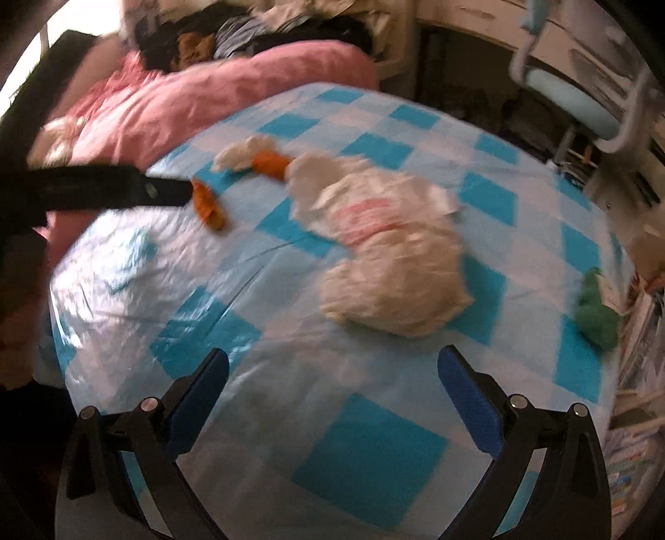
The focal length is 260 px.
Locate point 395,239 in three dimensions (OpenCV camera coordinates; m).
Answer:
(0.030, -0.019, 0.120)

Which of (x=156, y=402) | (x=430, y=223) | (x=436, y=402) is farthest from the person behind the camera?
(x=430, y=223)

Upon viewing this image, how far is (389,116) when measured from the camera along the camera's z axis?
26.3cm

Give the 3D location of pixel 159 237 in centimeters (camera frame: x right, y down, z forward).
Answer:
(-13.8, -3.4, 17.0)

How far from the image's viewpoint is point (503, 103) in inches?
32.30

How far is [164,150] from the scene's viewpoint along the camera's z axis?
0.237m

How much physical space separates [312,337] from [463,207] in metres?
0.151

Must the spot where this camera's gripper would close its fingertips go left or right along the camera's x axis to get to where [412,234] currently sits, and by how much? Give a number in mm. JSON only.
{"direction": "right", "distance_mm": 39}

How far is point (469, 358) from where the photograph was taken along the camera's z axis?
119mm

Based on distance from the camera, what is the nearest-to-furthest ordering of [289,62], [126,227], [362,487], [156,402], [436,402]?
[156,402]
[362,487]
[436,402]
[126,227]
[289,62]

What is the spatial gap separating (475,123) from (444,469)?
126.9 centimetres

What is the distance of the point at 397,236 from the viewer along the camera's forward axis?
4.73 inches

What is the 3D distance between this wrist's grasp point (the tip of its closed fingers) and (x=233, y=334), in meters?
0.056

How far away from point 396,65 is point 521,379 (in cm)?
94.1

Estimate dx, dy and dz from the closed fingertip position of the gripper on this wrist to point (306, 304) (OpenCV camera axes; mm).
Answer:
(-16, -23, 10)

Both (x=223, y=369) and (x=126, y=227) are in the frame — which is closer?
(x=223, y=369)

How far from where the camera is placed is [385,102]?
286mm

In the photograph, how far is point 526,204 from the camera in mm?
182

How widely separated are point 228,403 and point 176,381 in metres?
0.042

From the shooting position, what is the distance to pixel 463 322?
13.1 centimetres

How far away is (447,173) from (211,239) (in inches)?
8.09

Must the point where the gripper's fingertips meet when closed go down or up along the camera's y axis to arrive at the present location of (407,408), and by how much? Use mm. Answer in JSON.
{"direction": "down", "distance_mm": 26}

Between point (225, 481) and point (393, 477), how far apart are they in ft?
0.265

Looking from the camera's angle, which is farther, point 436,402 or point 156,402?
point 436,402

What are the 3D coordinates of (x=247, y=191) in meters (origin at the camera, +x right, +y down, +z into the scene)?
(-0.070, -0.072, 0.192)

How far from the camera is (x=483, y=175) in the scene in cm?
20.3

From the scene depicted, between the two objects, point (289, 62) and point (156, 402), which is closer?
point (156, 402)
